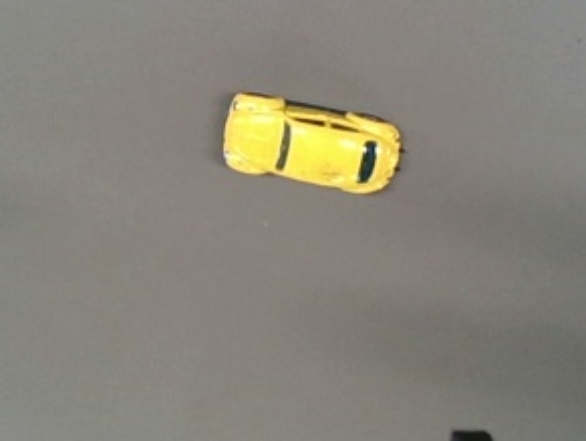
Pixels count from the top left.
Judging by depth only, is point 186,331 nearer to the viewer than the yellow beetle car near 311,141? Nope.
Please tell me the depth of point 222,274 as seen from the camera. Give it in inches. 20.3 in.
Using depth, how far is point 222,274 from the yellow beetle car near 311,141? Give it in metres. 0.120 m.
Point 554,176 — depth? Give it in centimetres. 48.2 cm.
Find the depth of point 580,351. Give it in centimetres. 51.6 cm.
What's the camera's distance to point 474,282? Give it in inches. 19.9 in.
